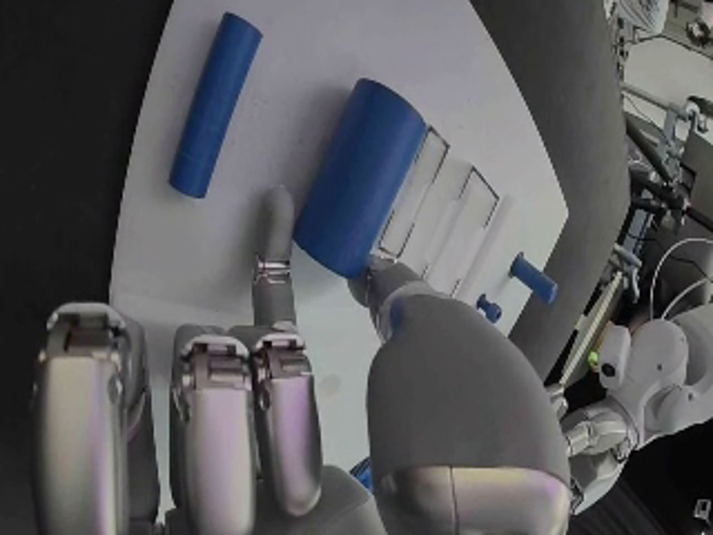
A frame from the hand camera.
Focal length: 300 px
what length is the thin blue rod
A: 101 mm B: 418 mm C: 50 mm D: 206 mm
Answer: C
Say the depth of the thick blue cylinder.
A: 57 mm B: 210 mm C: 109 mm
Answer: C
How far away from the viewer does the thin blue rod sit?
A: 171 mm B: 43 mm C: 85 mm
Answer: C
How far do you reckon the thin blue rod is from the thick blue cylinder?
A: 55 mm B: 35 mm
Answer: A
